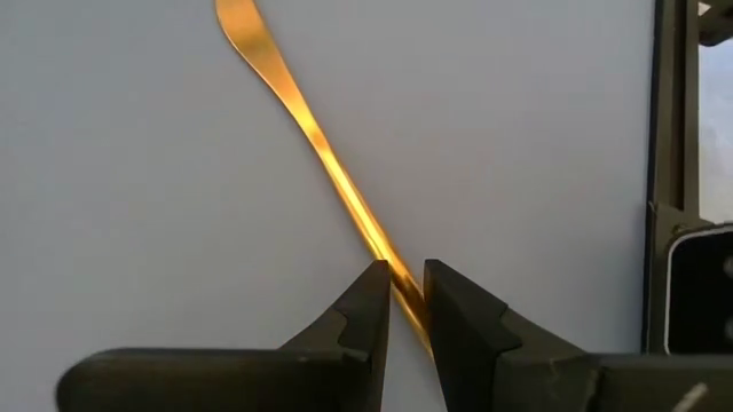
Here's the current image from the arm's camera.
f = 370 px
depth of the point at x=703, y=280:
11.1 cm.
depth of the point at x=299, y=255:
11.7 cm.
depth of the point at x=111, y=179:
11.6 cm.
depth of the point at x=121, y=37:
13.2 cm.
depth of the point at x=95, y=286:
10.6 cm.
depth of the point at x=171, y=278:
10.9 cm.
